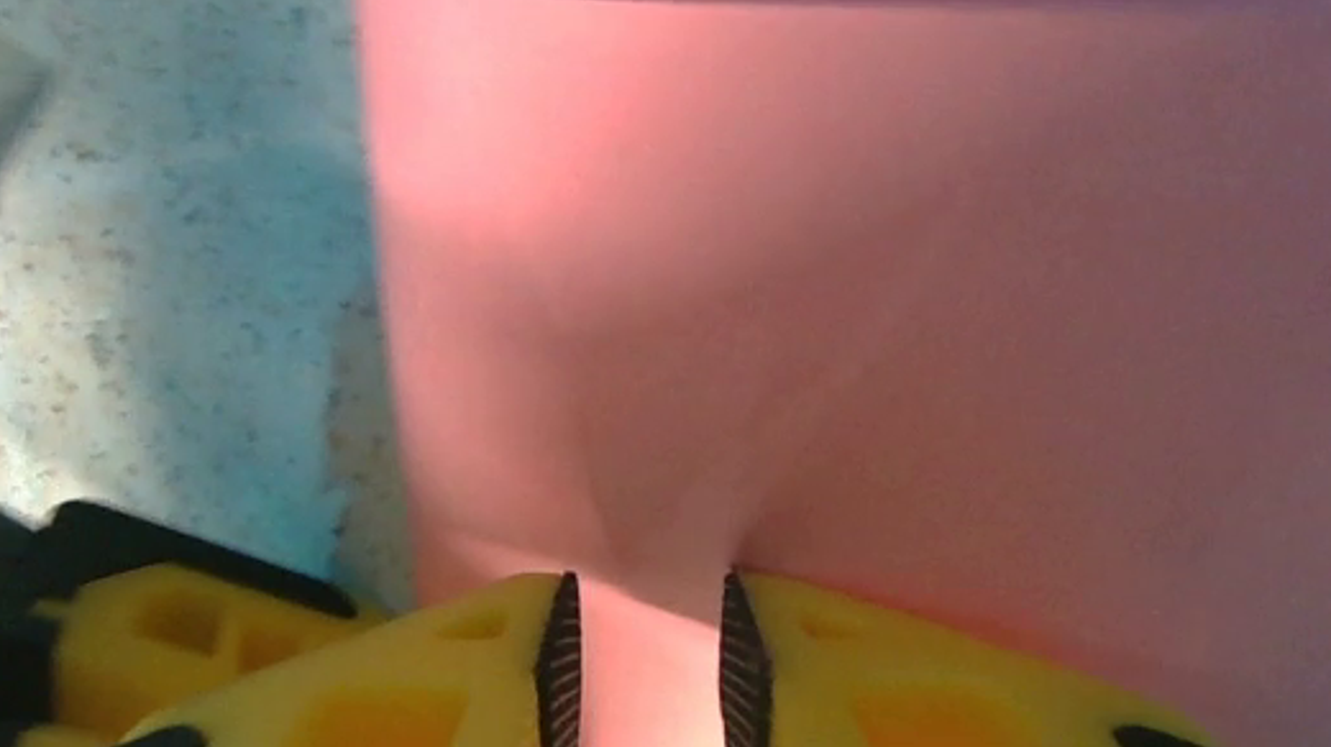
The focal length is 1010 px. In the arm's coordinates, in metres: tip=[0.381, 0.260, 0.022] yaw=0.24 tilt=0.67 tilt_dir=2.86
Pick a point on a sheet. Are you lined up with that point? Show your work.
Sheet: at (889, 269)
Spot straight below the gripper: (698, 587)
Offset right in the image ≈ 0.021 m
Offset up in the image ≈ 0.035 m
Image right, in the arm's axes = (cos(yaw), sin(yaw)) = (cos(0.24), sin(0.24)) = (0.971, 0.238)
Image up, in the arm's axes = (-sin(yaw), cos(yaw)) = (-0.238, 0.971)
Move = offset right * image right + offset up * image up = 0.021 * (0.971, 0.238) + 0.035 * (-0.238, 0.971) = (0.012, 0.039) m
Target = tip + move = (0.381, 0.260) + (0.012, 0.039) = (0.393, 0.299) m
Length of the move = sqrt(0.012^2 + 0.039^2) = 0.041 m
Lined up (within 0.02 m)? 0.041 >= 0.02, so no
